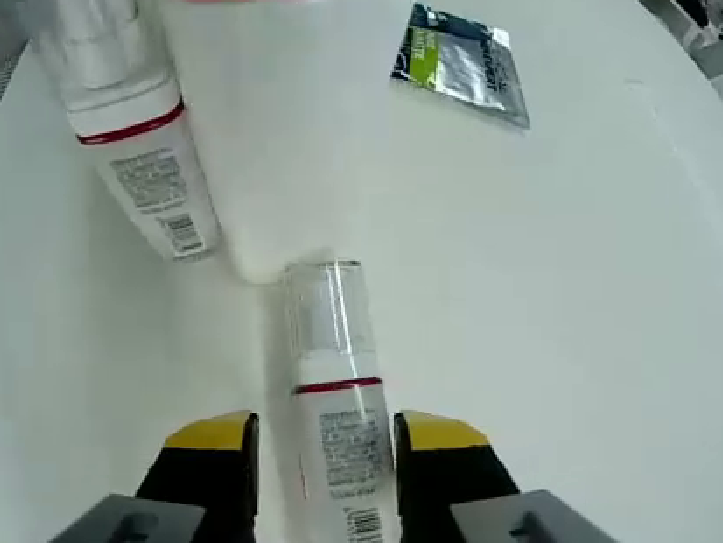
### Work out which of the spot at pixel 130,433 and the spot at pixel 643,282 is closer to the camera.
the spot at pixel 130,433

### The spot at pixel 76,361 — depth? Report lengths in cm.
11.4 cm

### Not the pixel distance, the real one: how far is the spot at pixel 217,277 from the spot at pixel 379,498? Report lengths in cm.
10.1 cm

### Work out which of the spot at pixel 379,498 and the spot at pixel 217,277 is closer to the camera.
the spot at pixel 379,498

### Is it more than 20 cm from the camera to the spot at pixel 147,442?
no

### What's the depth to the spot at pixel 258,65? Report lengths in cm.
4.8 cm

